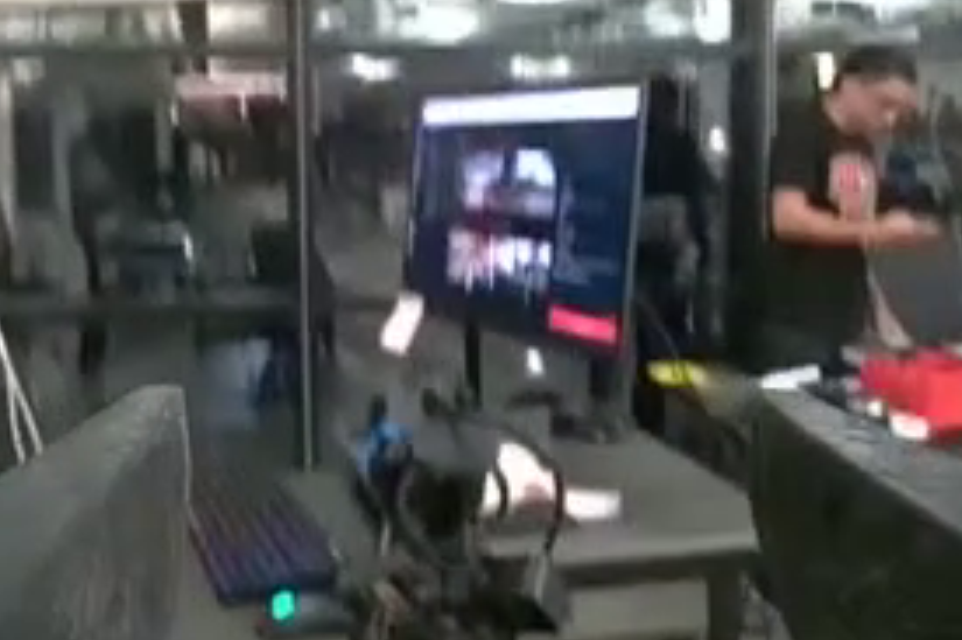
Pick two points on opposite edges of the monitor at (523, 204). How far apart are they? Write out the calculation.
True span ≈ 30.3 cm
Endpoints: (512, 333), (533, 93)
Span in the image = √((533 - 512)² + (333 - 93)²) = 241 px
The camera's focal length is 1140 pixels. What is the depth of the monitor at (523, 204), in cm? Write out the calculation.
Depth = focal length × true span / span in the image = 1140 × 30.3 / 241 = 143.3 cm
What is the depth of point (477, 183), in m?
1.533
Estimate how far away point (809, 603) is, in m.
0.093
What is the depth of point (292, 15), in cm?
351.1
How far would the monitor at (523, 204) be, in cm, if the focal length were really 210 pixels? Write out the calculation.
Depth = focal length × true span / span in the image = 210 × 30.3 / 241 = 26.4 cm
